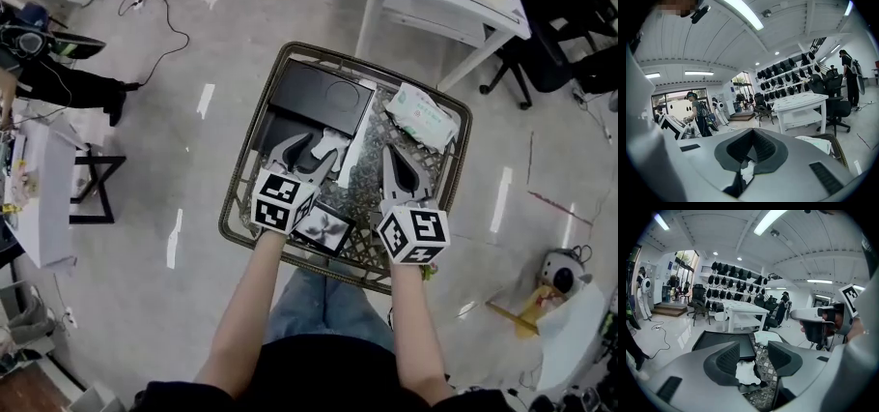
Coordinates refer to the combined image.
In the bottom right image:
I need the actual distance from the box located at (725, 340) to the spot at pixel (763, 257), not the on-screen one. 3.31 m.
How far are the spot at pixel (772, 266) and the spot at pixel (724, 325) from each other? 3.41 m.
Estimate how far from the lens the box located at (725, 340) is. 0.25 m.
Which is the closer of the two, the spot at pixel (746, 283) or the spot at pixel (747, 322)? The spot at pixel (747, 322).
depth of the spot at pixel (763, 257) 2.18 m.
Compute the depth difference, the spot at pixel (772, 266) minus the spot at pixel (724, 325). 1.23 m.
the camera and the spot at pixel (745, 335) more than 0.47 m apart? No.
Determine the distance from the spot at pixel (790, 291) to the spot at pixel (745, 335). 5.73 m.
